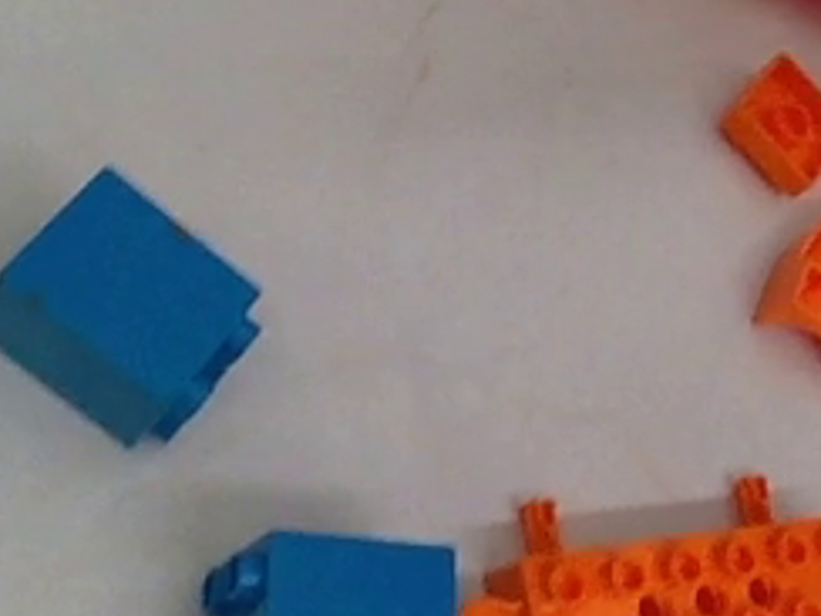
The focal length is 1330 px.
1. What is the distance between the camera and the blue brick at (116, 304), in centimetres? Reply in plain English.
In camera coordinates, the blue brick at (116, 304) has a depth of 24.4 centimetres.
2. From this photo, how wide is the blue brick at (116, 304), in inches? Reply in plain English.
The blue brick at (116, 304) measures 1.7 inches across.
